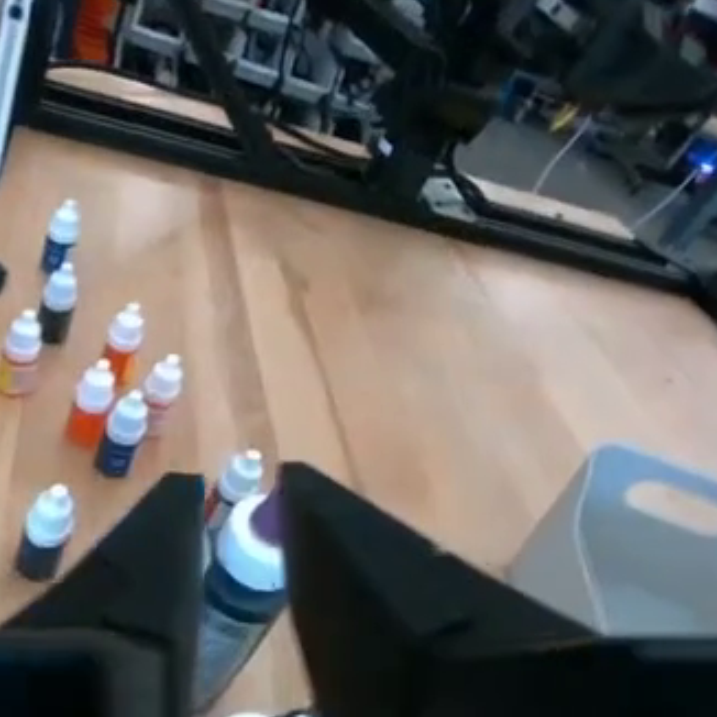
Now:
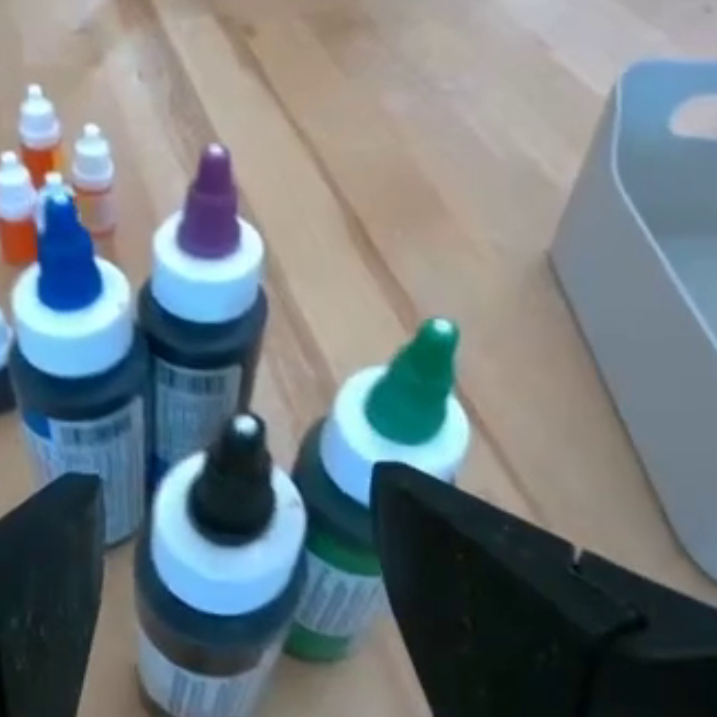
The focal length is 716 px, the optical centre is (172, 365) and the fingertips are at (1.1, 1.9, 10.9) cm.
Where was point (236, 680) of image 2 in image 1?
out of view
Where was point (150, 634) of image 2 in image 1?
out of view
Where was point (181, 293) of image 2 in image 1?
[237, 560]
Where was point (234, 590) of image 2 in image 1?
out of view
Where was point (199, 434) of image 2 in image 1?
[207, 664]
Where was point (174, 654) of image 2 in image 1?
out of view
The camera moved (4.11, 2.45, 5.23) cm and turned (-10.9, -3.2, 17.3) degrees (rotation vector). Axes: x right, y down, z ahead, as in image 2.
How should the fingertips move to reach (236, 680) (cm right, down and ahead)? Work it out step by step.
Match in image 1: out of view, so can't triangulate
Estimated depth ≈ 14.7 cm
Right of the camera = (x − centre x) × depth ÷ focal length = (236 − 172) × 14.7 ÷ 716 = 1.3 cm
Down from the camera = (y − centre y) × depth ÷ focal length = (680 − 365) × 14.7 ÷ 716 = 6.5 cm
From the fingertips = (right, down, depth) − fingertips = (1.3, 6.5, 14.7) − (1.1, 1.9, 10.9) = (0.2, 4.6, 3.8) cm
Between the fingers? no
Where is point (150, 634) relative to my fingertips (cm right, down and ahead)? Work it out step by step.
Match in image 1: out of view, so can't triangulate
Estimated depth ≈ 14.3 cm
Right of the camera = (x − centre x) × depth ÷ focal length = (150 − 172) × 14.3 ÷ 716 = -0.4 cm
Down from the camera = (y − centre y) × depth ÷ focal length = (634 − 365) × 14.3 ÷ 716 = 5.4 cm
From the fingertips = (right, down, depth) − fingertips = (-0.4, 5.4, 14.3) − (1.1, 1.9, 10.9) = (-1.5, 3.5, 3.4) cm
Between the fingers? no
